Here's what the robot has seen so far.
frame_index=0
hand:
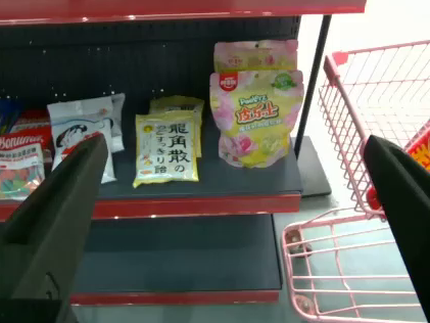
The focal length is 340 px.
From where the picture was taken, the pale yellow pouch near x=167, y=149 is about 27.5 in away.
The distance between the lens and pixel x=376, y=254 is 44.2 in.
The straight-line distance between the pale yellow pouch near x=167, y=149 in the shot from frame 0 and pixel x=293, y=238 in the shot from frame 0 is 20.9 in.
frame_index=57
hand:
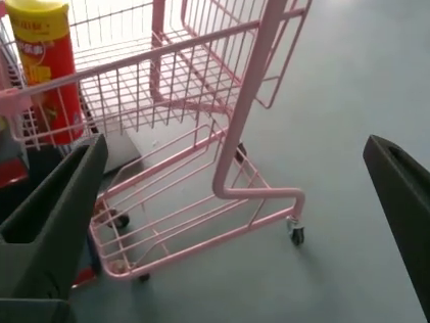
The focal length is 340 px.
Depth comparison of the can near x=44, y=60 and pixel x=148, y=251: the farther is pixel x=148, y=251.
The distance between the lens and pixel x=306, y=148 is 52.4 in.
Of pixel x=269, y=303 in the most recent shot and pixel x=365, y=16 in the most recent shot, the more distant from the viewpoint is pixel x=365, y=16 in the most recent shot.
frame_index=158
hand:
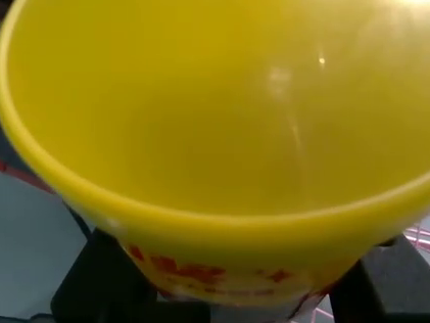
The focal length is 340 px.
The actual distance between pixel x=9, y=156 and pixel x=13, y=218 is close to 8.2 in.
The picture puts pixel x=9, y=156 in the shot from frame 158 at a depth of 43.1 in.
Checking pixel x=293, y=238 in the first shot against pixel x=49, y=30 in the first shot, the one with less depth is pixel x=49, y=30 in the first shot.
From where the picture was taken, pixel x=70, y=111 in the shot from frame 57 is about 18.4 in away.
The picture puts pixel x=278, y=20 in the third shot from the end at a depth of 27.0 in.
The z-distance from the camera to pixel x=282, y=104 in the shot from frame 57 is 58.9 in.
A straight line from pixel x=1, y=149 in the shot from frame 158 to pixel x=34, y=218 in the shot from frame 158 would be 10.5 in long.
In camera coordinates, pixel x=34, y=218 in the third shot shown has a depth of 42.9 in.
